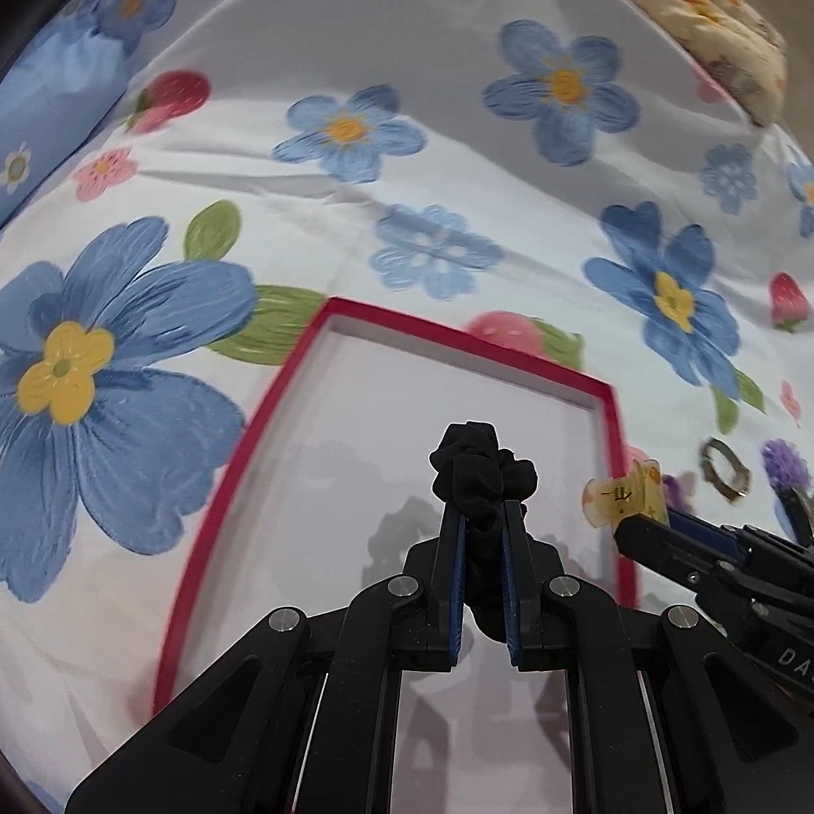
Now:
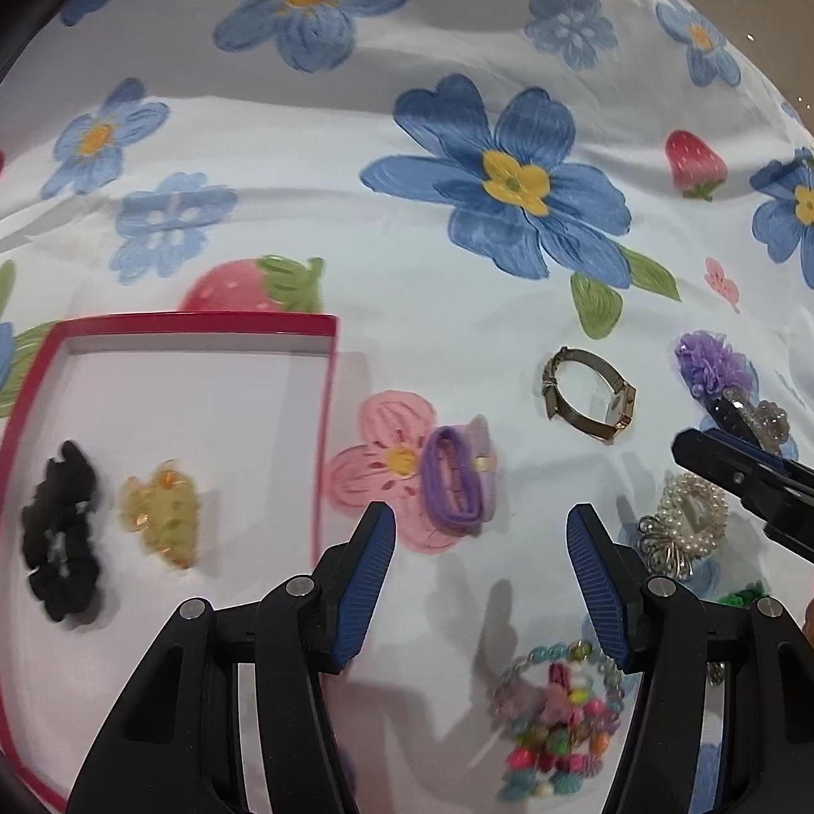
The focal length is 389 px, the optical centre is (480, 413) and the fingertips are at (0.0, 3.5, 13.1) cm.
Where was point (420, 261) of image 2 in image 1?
[631, 355]
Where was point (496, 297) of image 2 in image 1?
[675, 393]
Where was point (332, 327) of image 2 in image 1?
[608, 393]
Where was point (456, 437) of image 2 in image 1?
[675, 483]
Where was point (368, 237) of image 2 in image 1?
[598, 325]
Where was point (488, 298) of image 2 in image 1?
[671, 393]
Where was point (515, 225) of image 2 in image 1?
[679, 339]
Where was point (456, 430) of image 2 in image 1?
[675, 478]
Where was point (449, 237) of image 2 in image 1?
[644, 339]
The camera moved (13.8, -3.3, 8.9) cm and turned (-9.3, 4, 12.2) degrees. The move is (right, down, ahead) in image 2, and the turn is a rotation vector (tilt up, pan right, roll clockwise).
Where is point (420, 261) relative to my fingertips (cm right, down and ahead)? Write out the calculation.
Match in image 1: (631, 355)
Lens distortion: too large to triangulate
Depth ≈ 24.5 cm
Right of the camera ≈ -4.0 cm
Down from the camera ≈ -10.2 cm
Offset = (right, down, depth) - fingertips = (-4.0, -10.2, 24.5) - (0.0, 3.5, 13.1) = (-4.0, -13.7, 11.4) cm
Would the fingertips close on that exact spot? no
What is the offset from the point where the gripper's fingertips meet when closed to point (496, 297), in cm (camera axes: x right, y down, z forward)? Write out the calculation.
Match in image 1: (675, 393)
Lens distortion: too large to triangulate
Depth ≈ 25.2 cm
Right of the camera ≈ 1.1 cm
Down from the camera ≈ -7.7 cm
Offset = (right, down, depth) - fingertips = (1.1, -7.7, 25.2) - (0.0, 3.5, 13.1) = (1.1, -11.2, 12.1) cm
Would the fingertips close on that exact spot? no
